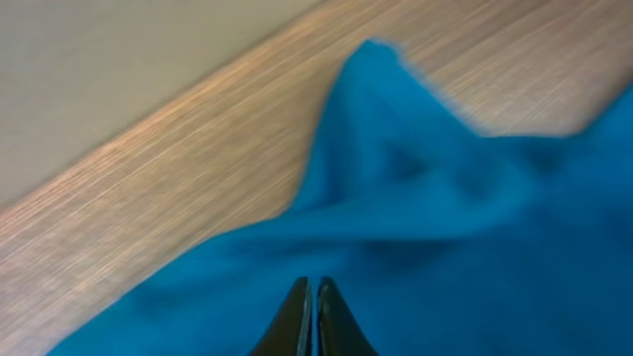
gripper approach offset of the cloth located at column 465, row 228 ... 0.064 m
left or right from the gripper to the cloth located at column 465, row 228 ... right
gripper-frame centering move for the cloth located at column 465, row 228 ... right: 0.076 m; down: 0.022 m
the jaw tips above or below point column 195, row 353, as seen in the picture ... above
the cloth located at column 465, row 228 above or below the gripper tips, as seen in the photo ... above
